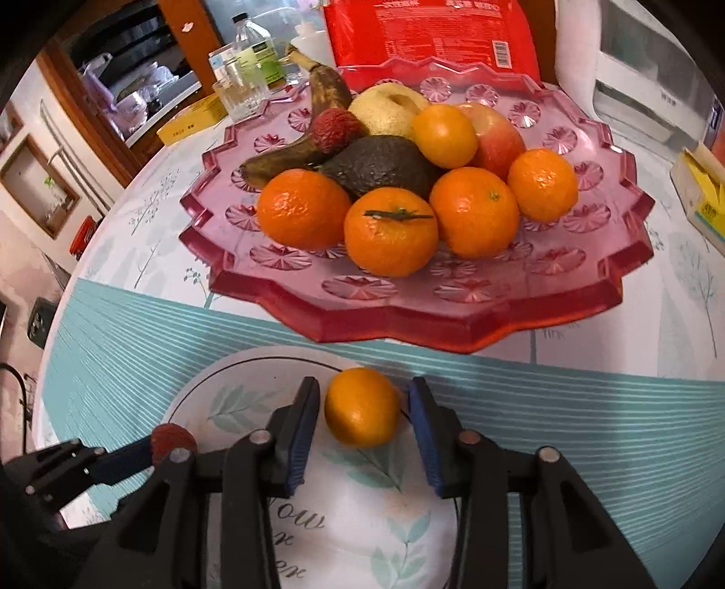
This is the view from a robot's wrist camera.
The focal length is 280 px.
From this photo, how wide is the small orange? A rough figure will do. 3 cm.
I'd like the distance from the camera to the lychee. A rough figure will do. 11 cm.
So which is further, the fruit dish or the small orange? The small orange.
